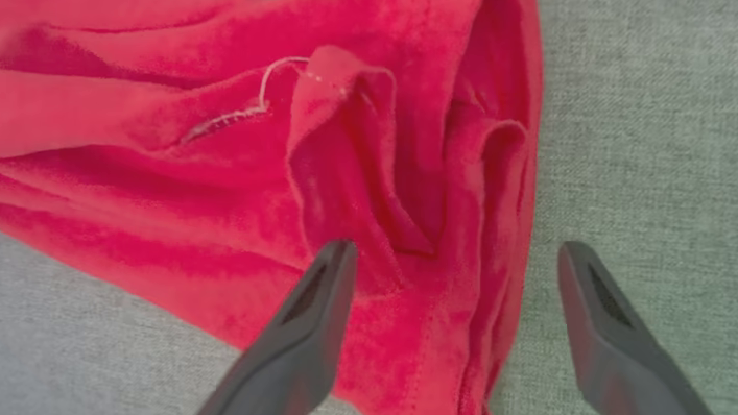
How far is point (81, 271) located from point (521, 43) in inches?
6.44

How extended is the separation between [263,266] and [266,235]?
0.014 m

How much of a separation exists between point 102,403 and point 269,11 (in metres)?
0.148

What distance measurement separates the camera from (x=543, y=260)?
12.8 cm

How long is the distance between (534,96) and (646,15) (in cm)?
3.3

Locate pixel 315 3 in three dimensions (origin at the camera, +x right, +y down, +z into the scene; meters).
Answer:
(-0.013, -0.051, 0.131)

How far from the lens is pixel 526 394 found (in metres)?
0.132

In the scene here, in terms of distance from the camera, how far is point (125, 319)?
0.607 feet

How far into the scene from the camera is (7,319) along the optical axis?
210 millimetres

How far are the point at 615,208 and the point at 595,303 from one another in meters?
0.045

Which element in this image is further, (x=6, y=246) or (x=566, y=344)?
(x=6, y=246)

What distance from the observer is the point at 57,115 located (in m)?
0.155

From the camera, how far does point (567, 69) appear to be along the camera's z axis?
123mm

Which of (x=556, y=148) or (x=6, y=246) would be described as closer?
(x=556, y=148)

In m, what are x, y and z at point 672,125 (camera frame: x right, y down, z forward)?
(0.073, -0.020, 0.114)

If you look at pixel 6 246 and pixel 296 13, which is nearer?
pixel 296 13

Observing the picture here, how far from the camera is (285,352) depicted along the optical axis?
0.079 m

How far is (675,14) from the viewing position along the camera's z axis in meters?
0.113

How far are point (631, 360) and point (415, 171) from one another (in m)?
0.068

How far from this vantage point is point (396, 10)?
0.395 ft

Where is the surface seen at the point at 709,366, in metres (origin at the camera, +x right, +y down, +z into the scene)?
(0.082, 0.039, 0.114)
